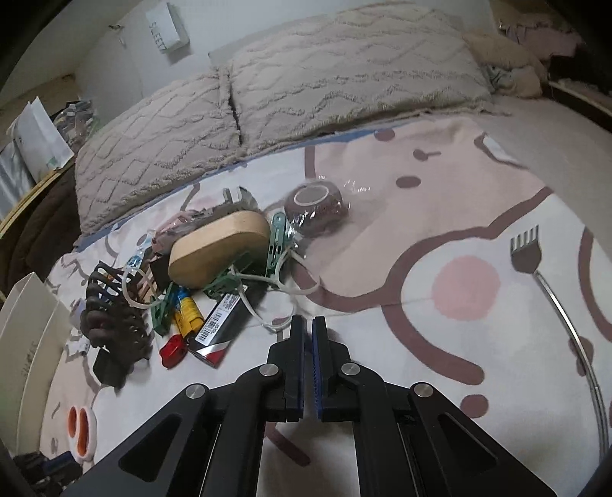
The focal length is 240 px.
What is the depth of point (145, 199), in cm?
49.8
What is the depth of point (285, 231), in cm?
17.0
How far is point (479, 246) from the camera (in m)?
0.123
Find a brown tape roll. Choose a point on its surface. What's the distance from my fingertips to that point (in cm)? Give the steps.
Where the fingertips would meet: pixel (309, 328), depth ≈ 12.9 cm
Brown tape roll: pixel (315, 209), depth ≈ 17.1 cm
Forward = object depth − fingertip depth = 17.1 − 12.9 = 4.2 cm
Right of the fingertips ≈ 0.5 cm
Down from the fingertips ≈ -7.6 cm
Distance = √(forward² + right² + down²) = √(4.2² + 0.5² + (-7.6)²) = 8.7 cm
